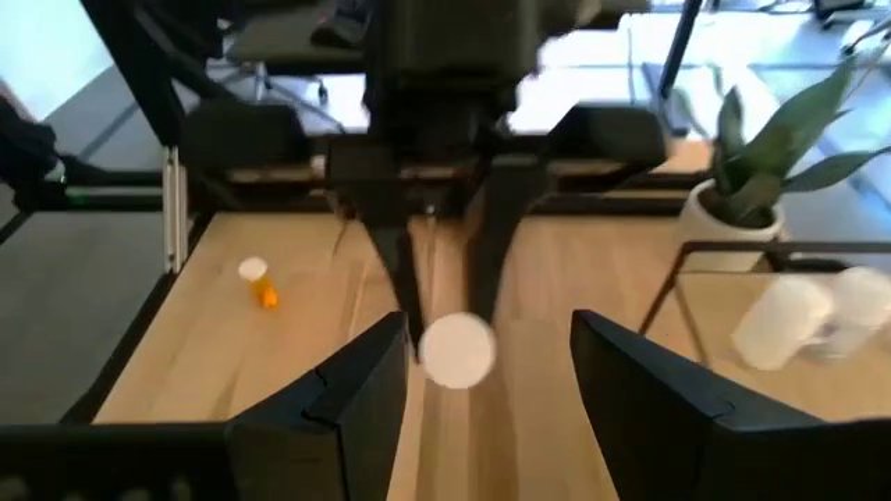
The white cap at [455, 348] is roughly 0.025 m across.
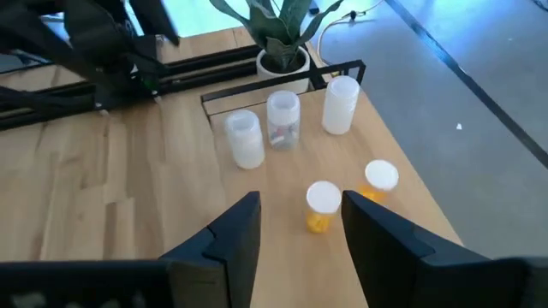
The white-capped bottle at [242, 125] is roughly 0.031 m across.
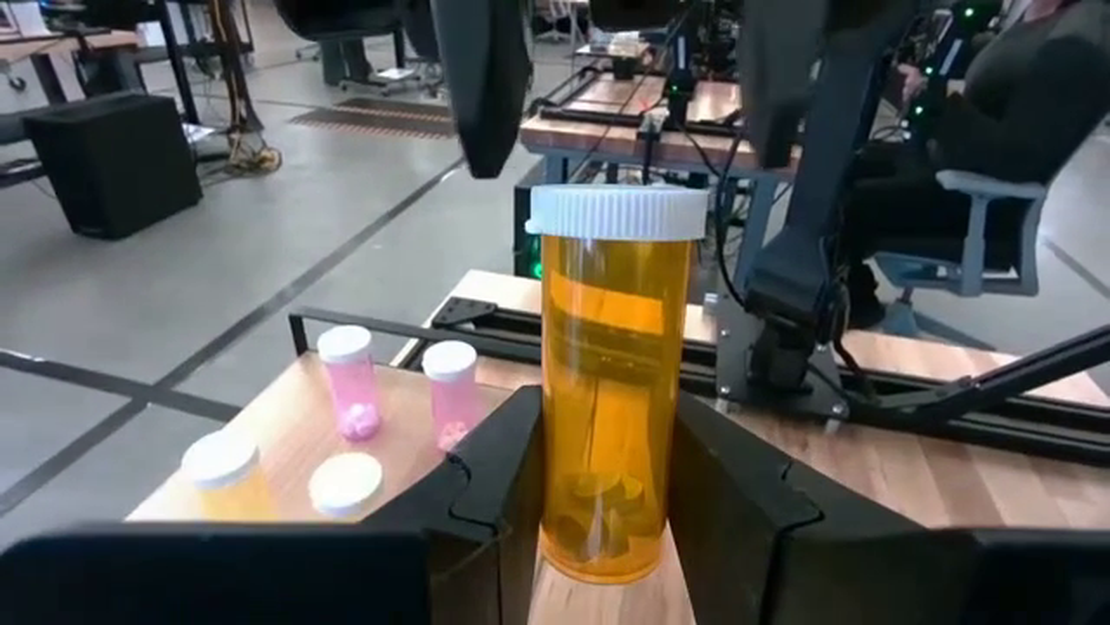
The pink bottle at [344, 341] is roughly 0.023 m across.
